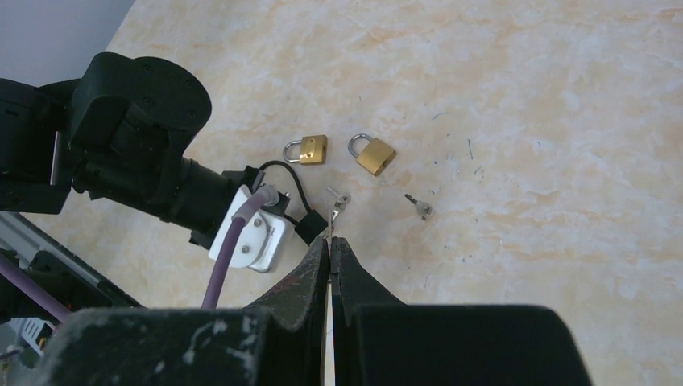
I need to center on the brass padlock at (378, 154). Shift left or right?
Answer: right
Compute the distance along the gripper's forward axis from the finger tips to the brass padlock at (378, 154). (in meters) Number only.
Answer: 0.212
